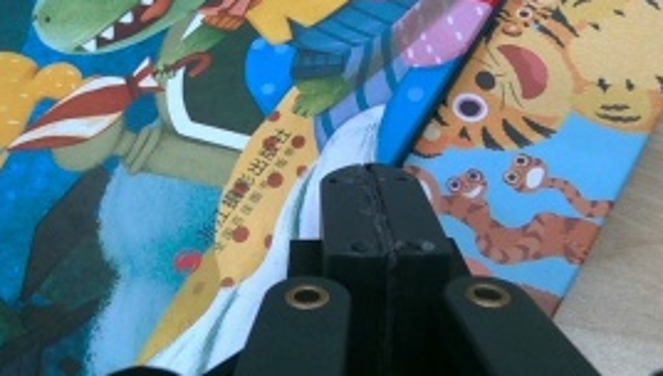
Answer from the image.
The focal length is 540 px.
Straight-line distance, the spot at pixel [68, 275] to the spot at pixel [312, 112] (cm)? 6.2 centimetres
I want to know how far the spot at pixel [312, 112] is from the camera. (in cm) 12.3 centimetres
Could you estimate how far the spot at pixel [147, 335] is from the camera (cm)? 8.8 centimetres
What's the camera depth reading for the spot at pixel [166, 28] (cm)? 14.2 centimetres
Report the depth value at the spot at pixel [372, 124]. (in cm) 10.9 centimetres
